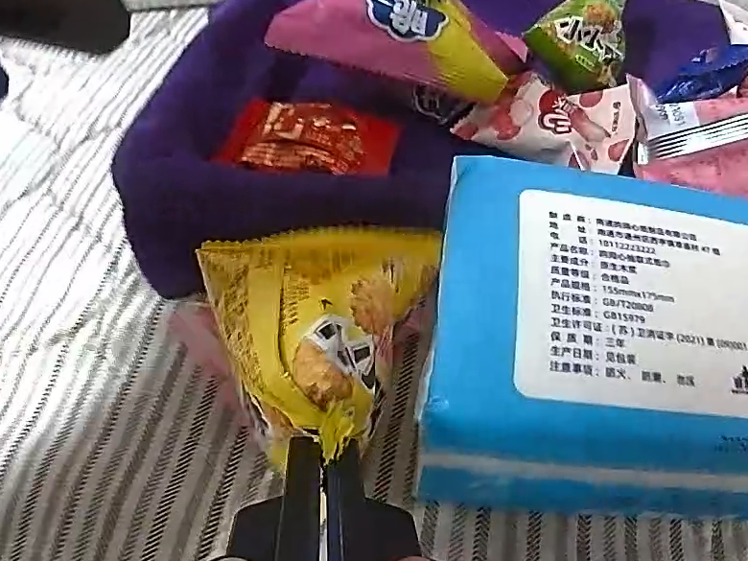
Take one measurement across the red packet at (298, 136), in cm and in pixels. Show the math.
Real size ≈ 7.1 cm
Opposite edges: (229, 134), (397, 141)
Apparent size = √((397 − 229)² + (141 − 134)²) = 168 px
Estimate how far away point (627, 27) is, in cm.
28.7
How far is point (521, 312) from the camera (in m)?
0.134
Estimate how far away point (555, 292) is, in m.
0.136
